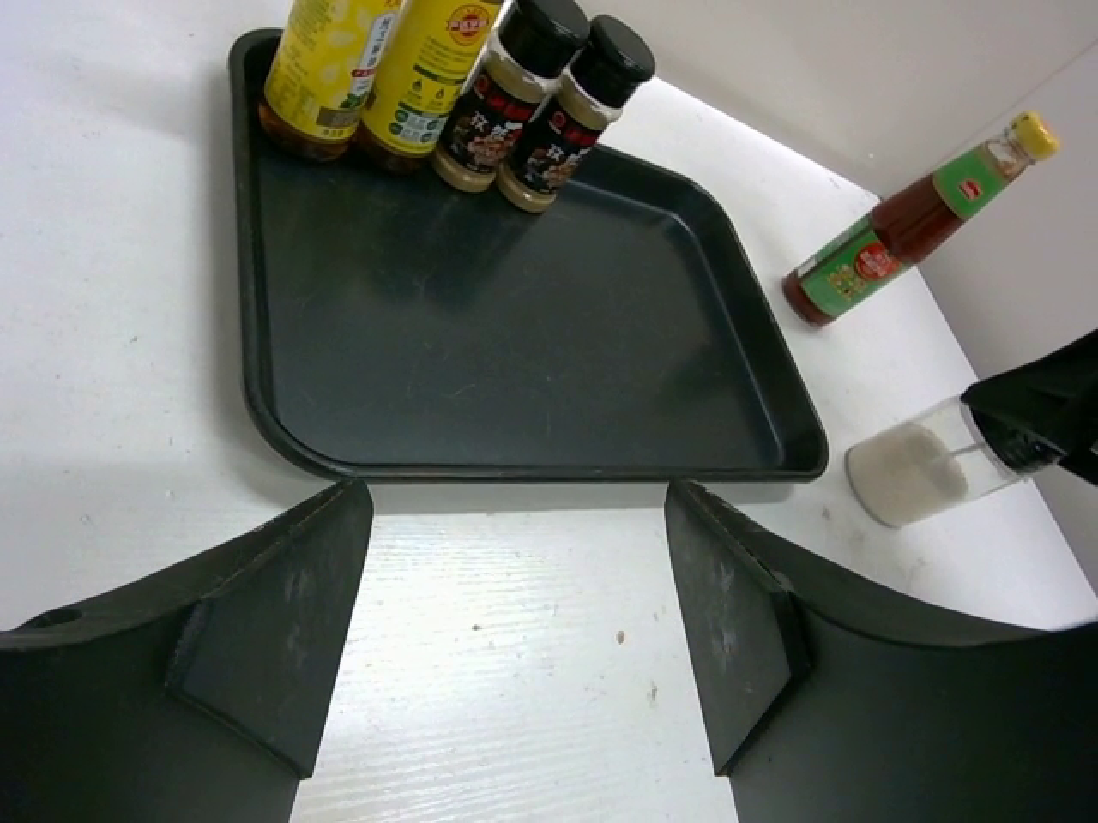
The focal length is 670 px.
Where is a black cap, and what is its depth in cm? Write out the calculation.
Pixel: (615, 60)
Edge pixels: (583, 87), (637, 34)
Span in pixels = √((637 − 583)² + (87 − 34)²) = 76 px
Actual span ≈ 4.0 cm
Depth = focal length × actual span ÷ span in pixels = 670 × 4.0 ÷ 76 = 35.3 cm
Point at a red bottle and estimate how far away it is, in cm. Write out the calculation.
Pixel: (910, 223)
Edge pixels: (901, 191), (940, 244)
Span in pixels = √((940 − 901)² + (244 − 191)²) = 66 px
Actual span ≈ 4.6 cm
Depth = focal length × actual span ÷ span in pixels = 670 × 4.6 ÷ 66 = 46.7 cm
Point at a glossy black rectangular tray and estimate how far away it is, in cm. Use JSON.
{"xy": [440, 333], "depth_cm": 31.7}
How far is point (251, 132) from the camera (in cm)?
28.8
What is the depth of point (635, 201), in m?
0.474
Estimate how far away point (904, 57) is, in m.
0.664
